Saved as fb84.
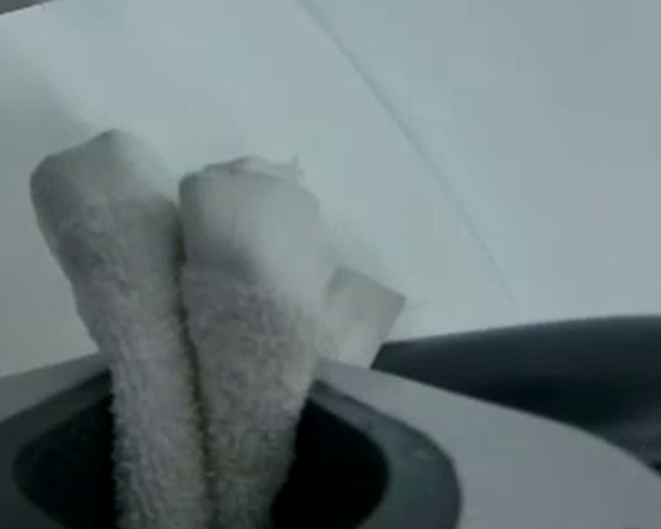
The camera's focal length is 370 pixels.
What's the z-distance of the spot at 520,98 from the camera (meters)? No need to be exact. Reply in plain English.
That's 0.42 m.

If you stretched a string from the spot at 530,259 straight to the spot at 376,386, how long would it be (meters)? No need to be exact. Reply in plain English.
Looks like 0.56 m.

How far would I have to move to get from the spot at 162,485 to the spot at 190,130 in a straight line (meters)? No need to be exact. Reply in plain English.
It comes to 0.19 m.

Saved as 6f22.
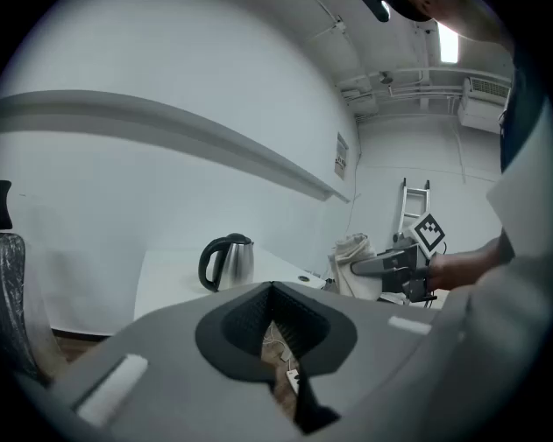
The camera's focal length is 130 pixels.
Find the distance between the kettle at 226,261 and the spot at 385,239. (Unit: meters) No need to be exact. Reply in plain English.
2.13 m or so.

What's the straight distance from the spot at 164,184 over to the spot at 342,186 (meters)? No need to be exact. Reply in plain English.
Straight line: 1.83 m.

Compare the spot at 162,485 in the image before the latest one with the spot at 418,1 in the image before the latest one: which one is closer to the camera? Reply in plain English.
the spot at 162,485 in the image before the latest one

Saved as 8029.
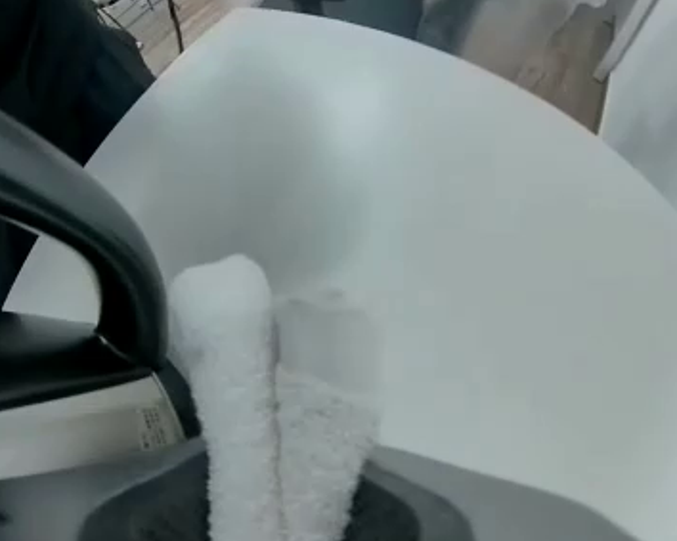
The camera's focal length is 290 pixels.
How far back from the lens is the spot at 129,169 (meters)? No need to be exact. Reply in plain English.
0.18 m, roughly.

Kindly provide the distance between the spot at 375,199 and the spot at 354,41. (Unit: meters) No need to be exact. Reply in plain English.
That's roughly 0.13 m.

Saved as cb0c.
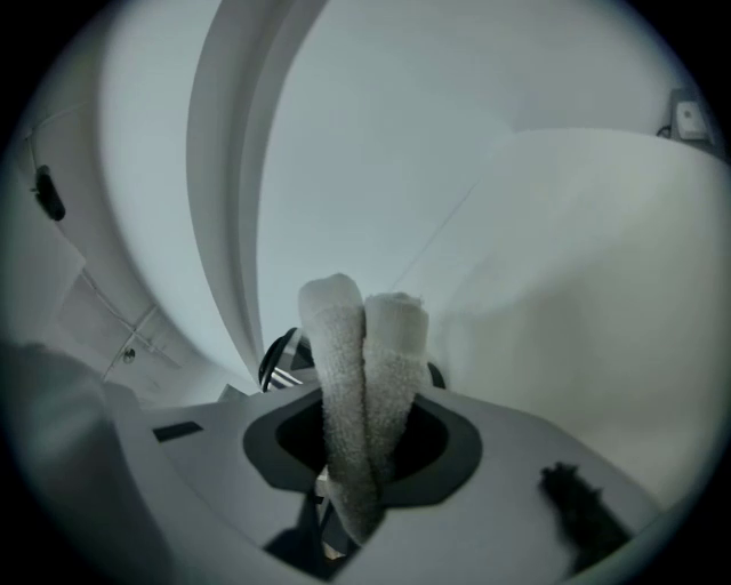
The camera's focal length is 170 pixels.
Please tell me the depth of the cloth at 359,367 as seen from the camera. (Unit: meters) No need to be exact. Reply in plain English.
About 0.08 m from the camera.

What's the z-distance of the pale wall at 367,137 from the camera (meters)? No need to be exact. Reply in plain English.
About 0.33 m.

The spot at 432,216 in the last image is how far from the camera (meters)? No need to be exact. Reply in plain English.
It's 0.44 m away.

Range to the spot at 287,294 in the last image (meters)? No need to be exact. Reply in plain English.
Close to 0.77 m.

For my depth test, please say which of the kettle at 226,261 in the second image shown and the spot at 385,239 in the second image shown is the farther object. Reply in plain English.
The spot at 385,239 in the second image shown is farther.

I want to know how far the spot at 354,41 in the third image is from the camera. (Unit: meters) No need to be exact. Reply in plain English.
Looks like 0.19 m.

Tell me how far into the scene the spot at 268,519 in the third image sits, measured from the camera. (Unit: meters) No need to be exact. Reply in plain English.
The spot at 268,519 in the third image sits about 0.06 m away.

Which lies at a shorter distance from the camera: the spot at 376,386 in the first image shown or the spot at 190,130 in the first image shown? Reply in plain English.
The spot at 376,386 in the first image shown is closer.

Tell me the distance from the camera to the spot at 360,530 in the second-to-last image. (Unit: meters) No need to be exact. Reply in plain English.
0.06 m or so.

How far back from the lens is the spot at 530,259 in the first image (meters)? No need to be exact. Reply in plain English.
Roughly 0.57 m.

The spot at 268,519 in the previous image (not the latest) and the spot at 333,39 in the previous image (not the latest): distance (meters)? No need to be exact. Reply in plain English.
Approximately 0.27 m.

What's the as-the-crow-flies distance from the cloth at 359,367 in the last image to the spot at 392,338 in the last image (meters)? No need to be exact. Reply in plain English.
0.02 m

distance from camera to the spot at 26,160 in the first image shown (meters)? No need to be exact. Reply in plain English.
0.12 m.

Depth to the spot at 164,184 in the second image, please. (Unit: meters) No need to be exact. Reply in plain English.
About 0.55 m from the camera.

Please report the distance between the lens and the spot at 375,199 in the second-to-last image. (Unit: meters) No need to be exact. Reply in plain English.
0.15 m.

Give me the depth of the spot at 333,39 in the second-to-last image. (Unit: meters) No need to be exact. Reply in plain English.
I'd estimate 0.19 m.

